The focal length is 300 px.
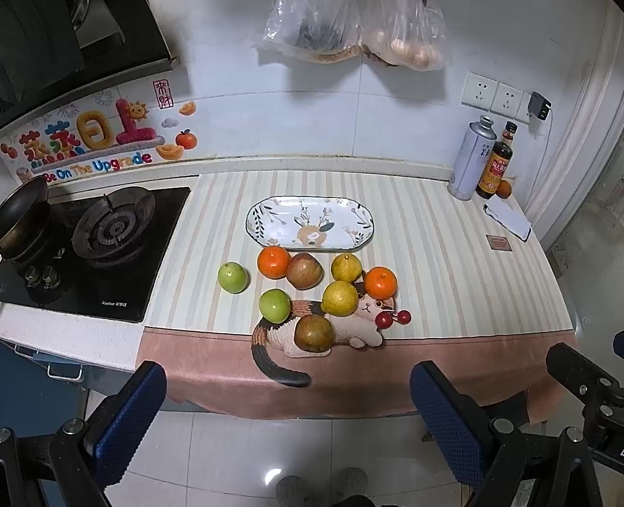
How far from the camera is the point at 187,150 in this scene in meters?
0.73

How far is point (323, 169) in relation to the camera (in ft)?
2.59

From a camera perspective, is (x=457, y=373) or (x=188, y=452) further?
(x=188, y=452)

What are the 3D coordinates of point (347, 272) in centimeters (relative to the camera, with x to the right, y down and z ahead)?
(6.5, 3.3, 53.8)

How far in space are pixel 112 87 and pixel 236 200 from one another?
46.5 cm

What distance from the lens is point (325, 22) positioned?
404 millimetres

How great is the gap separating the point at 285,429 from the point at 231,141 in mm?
1071

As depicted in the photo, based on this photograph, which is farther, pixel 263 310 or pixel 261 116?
pixel 261 116

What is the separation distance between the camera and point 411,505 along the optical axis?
83.6cm

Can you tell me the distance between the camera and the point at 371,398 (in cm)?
48.0

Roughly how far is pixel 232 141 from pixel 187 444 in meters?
1.17

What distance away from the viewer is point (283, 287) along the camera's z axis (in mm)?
565

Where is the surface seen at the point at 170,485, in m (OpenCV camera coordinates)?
(-0.571, 0.960, 0.841)

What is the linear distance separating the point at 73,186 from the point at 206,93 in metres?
0.60

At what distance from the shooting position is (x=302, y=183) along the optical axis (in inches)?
29.95

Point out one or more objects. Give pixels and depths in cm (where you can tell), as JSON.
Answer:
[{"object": "metal can", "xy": [474, 161], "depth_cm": 65.1}, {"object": "folded cloth", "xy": [508, 219], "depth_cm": 70.1}, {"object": "red apple", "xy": [305, 270], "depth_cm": 52.1}, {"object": "black pan", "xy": [15, 218]}, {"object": "brown-green fruit", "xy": [313, 333], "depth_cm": 44.6}, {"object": "gas stove", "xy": [102, 247], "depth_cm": 58.5}]

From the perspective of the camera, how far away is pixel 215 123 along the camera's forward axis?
2.222ft

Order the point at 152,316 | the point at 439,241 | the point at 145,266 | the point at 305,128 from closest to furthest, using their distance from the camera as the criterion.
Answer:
1. the point at 152,316
2. the point at 145,266
3. the point at 439,241
4. the point at 305,128
